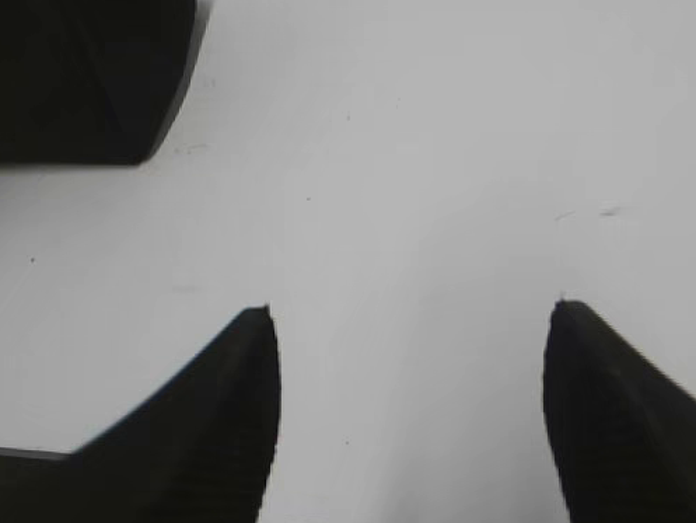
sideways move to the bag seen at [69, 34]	Left: 16.5 centimeters
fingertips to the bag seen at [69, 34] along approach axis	25.2 centimeters
